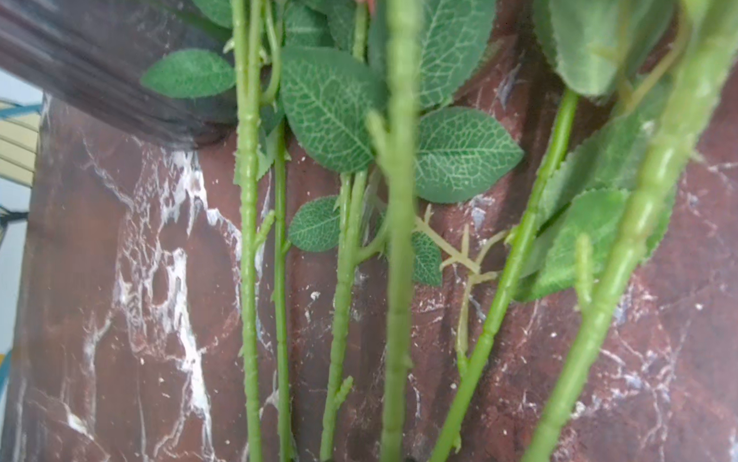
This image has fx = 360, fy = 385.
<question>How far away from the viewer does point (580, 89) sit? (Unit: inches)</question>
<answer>Around 3.7 in</answer>
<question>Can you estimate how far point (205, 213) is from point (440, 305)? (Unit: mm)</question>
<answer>Around 155 mm</answer>
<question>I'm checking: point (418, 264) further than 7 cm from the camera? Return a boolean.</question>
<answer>True</answer>
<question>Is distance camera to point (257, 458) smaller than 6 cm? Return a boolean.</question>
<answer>False</answer>
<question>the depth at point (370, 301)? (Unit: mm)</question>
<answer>Around 156 mm</answer>
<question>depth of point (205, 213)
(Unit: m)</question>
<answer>Around 0.222 m</answer>
